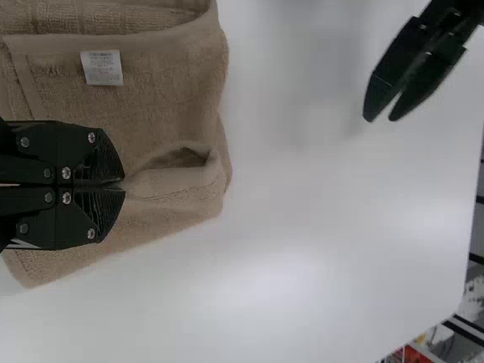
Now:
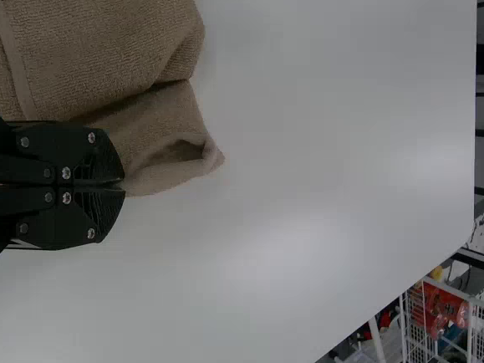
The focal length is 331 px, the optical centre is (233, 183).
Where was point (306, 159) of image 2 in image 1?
[299, 208]
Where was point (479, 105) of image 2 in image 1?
[481, 172]
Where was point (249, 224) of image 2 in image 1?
[230, 267]
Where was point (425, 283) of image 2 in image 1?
[407, 346]
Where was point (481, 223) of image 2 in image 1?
[470, 289]
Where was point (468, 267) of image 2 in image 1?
[453, 333]
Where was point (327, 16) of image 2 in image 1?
[341, 70]
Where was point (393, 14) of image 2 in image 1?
hidden
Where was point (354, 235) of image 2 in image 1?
[338, 292]
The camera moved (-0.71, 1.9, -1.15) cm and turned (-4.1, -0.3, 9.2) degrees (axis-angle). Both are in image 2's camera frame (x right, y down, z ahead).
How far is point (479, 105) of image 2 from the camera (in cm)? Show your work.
Match in image 1: (481, 172)
Lens distortion: small
Corrected for the turn = (481, 172) rotated by (4.1, 0.3, -9.2) degrees = (479, 108)
Shift in y = 108 - 105 = 3 px, too small to triangulate
Estimated depth ≈ 216.7 cm
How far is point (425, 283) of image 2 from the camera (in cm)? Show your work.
Match in image 1: (407, 346)
Lens distortion: small
Corrected for the turn = (407, 346) rotated by (4.1, 0.3, -9.2) degrees = (426, 289)
Shift in y = 289 - 283 = 6 px, too small to triangulate
Estimated depth ≈ 133.1 cm
